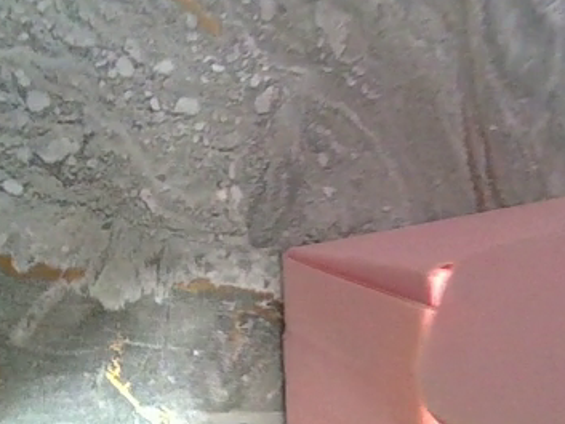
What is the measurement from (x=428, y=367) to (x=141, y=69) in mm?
66

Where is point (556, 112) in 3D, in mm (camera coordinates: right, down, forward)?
(76, -28, 172)

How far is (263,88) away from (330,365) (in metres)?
0.053

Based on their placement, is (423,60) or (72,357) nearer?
(72,357)

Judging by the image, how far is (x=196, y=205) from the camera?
0.374 ft

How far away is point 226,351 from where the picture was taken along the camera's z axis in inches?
4.85

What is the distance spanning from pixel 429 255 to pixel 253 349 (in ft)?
0.136

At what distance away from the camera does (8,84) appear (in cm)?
9.4

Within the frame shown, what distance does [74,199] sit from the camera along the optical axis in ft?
0.333

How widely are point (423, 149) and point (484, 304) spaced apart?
0.060m

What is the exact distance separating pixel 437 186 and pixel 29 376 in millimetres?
97

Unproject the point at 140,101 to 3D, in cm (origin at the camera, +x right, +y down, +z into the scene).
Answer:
(-2.3, -1.8, 10.5)

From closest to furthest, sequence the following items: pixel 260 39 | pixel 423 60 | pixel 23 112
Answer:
pixel 23 112
pixel 260 39
pixel 423 60

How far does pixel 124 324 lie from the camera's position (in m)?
0.110

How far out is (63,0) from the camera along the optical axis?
0.314 ft

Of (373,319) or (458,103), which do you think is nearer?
(373,319)

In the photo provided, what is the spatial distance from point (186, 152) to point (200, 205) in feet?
0.033

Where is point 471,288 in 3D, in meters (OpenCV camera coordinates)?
(0.029, 0.012, 0.094)

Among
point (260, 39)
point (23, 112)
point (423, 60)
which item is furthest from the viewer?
point (423, 60)

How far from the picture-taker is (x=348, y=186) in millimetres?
133

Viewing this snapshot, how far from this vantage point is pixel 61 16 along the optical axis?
9.6 centimetres

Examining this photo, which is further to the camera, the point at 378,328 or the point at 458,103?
the point at 458,103

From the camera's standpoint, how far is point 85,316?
106mm
